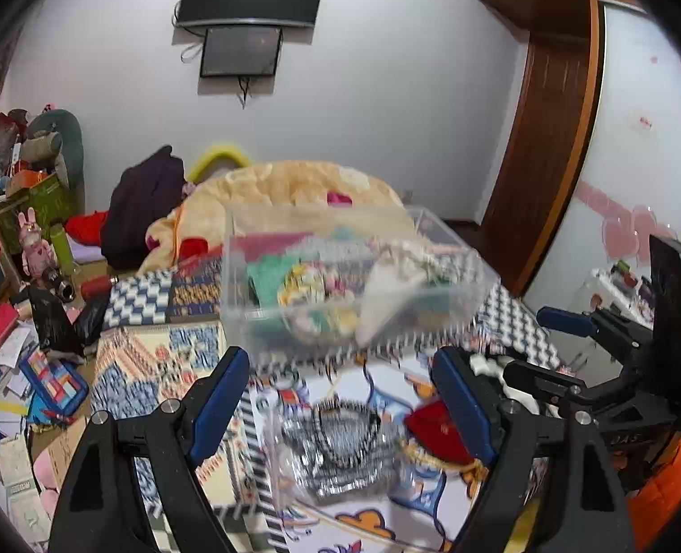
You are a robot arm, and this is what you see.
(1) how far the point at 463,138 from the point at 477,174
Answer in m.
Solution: Roughly 0.40 meters
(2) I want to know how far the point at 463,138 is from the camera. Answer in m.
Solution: Roughly 1.77 meters
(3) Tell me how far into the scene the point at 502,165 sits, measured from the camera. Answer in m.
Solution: Roughly 1.94 meters
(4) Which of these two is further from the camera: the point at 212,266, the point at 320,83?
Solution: The point at 320,83
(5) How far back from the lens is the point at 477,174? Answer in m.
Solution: Roughly 2.03 meters
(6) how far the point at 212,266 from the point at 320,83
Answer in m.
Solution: Roughly 1.37 meters
